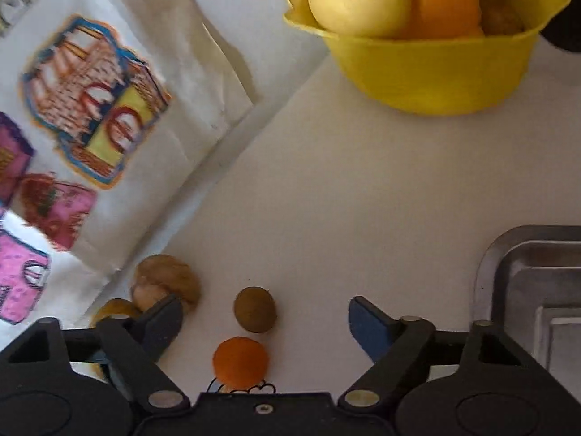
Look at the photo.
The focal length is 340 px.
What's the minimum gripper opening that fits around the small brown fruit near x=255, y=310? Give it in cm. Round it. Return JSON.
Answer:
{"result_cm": 3}
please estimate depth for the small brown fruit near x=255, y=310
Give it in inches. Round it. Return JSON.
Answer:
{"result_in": 8}
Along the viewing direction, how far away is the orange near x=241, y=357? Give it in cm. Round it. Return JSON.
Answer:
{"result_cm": 18}
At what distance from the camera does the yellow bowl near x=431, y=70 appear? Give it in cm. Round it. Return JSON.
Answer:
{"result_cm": 16}
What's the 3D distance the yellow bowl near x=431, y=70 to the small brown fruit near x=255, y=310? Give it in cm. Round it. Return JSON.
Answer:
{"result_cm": 18}
